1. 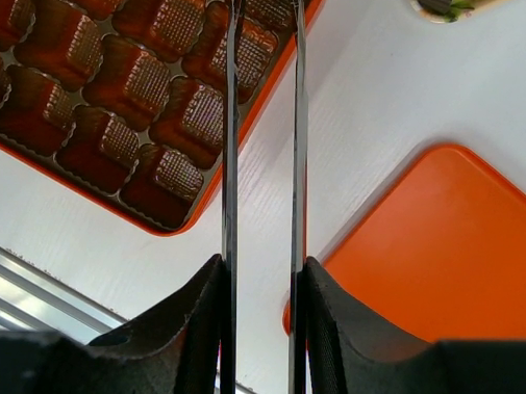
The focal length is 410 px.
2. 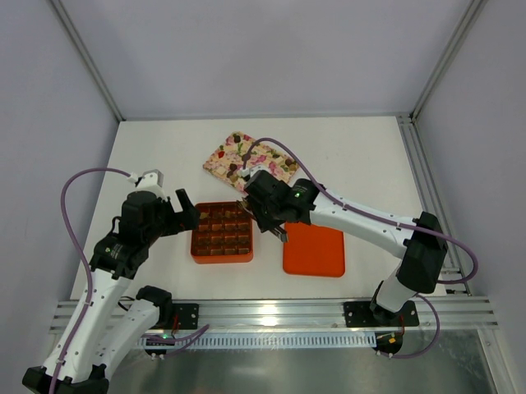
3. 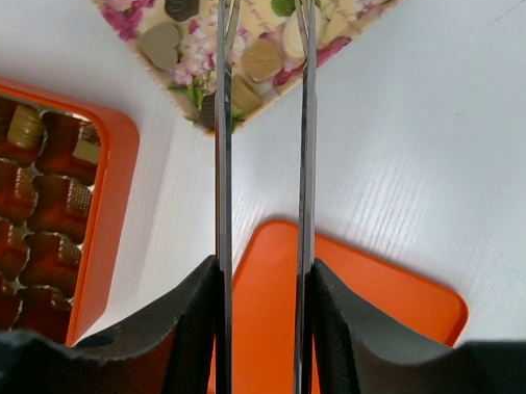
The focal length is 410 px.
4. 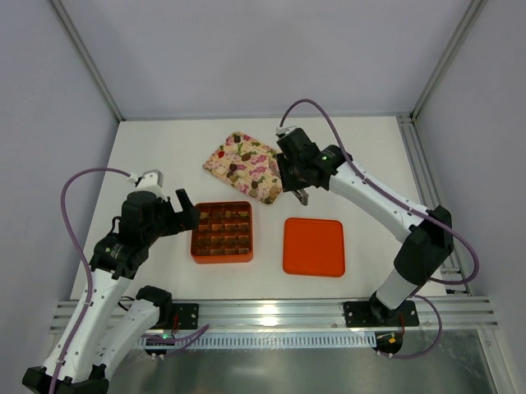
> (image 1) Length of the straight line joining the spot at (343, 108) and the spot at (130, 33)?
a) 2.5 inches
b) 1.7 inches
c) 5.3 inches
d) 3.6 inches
c) 5.3 inches
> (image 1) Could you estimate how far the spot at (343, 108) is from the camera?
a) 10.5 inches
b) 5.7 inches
a) 10.5 inches
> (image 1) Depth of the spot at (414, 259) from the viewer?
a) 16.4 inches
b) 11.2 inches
b) 11.2 inches
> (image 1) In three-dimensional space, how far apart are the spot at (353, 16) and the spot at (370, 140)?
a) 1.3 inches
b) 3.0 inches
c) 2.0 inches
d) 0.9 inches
b) 3.0 inches
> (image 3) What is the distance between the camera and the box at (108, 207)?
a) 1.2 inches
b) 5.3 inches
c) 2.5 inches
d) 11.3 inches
d) 11.3 inches
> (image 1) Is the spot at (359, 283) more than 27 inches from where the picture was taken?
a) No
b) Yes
a) No
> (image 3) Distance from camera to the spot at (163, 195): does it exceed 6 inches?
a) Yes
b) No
a) Yes
